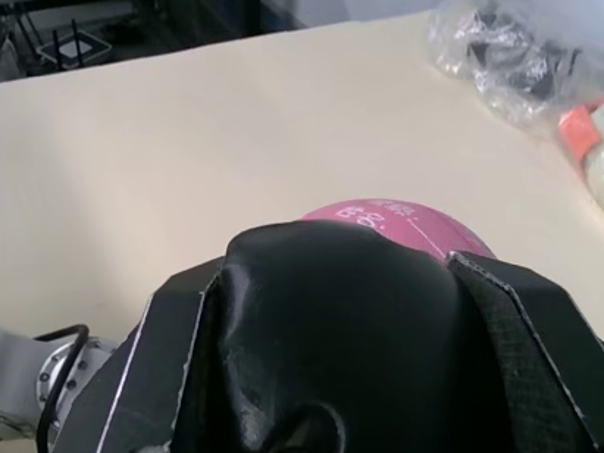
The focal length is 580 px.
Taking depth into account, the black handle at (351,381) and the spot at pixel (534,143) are 681 mm apart.
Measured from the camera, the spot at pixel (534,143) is 682 mm away.
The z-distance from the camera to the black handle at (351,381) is 66 mm.
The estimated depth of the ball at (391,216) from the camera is 316 mm.
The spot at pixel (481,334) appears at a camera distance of 78 mm.
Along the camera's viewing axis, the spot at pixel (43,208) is 568 mm out.
